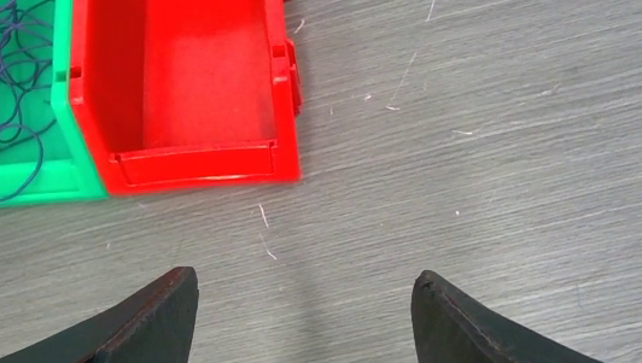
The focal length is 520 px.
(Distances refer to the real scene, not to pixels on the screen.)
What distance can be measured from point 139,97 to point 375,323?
0.219 m

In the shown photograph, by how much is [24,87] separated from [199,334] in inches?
8.70

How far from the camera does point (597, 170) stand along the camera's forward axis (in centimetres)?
32.9

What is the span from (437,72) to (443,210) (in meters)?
0.094

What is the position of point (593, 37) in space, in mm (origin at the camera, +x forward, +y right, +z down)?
(354, 180, -95)

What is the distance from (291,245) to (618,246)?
0.200 m

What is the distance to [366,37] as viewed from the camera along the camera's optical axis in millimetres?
368

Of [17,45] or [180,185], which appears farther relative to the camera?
[17,45]

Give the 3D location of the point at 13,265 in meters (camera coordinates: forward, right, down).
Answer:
(0.344, -0.208, 0.057)

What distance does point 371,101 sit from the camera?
13.96 inches

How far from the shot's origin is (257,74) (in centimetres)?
36.5

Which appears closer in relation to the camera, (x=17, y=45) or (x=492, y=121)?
(x=492, y=121)

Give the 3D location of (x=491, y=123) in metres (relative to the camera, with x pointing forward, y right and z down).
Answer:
(0.343, 0.111, -0.037)

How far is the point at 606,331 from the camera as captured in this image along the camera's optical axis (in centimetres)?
30.2

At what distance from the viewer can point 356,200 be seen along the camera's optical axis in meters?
0.337

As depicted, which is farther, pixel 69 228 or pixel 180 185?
pixel 69 228

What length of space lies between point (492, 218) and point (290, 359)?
0.502 feet

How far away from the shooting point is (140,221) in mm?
345

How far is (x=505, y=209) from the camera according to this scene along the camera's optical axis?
327mm

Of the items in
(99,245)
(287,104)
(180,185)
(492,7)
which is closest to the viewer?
(287,104)

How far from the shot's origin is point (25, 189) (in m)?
0.316

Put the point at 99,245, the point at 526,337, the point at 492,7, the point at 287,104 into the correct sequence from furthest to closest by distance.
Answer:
the point at 492,7
the point at 99,245
the point at 287,104
the point at 526,337

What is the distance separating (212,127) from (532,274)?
8.91 inches
